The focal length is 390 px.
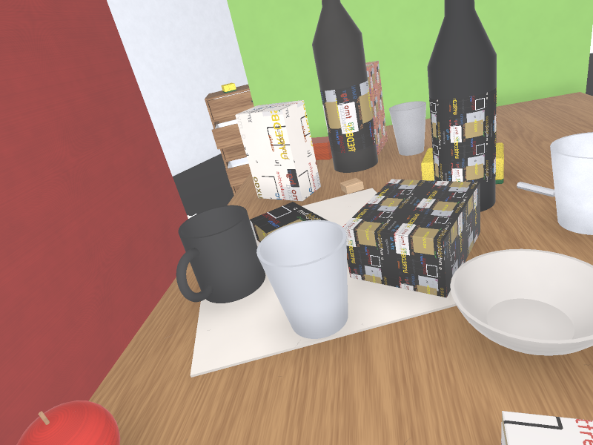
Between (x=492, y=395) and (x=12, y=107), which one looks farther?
(x=12, y=107)

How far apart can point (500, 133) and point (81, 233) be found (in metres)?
0.86

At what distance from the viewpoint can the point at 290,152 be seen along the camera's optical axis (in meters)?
0.63

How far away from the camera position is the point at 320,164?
32.57 inches

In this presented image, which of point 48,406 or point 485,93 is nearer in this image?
point 485,93

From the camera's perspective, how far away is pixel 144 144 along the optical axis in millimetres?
1049

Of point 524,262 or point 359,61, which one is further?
point 359,61

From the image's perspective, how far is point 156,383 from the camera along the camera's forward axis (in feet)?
1.17

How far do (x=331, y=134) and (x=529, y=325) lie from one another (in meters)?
0.50

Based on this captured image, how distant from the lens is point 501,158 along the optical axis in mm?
550

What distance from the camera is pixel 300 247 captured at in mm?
389

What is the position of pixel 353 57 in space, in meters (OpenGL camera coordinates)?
(0.096, 0.278, -0.655)

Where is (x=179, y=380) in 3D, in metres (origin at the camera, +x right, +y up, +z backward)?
(-0.106, -0.144, -0.354)

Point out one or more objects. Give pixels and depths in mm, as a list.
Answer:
- bowl (528, 300): 345 mm
- block (352, 185): 647 mm
- box (414, 234): 362 mm

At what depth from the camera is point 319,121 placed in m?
1.01

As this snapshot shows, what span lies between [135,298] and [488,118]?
0.83 meters

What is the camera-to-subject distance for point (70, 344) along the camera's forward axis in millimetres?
733

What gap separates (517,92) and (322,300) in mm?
847
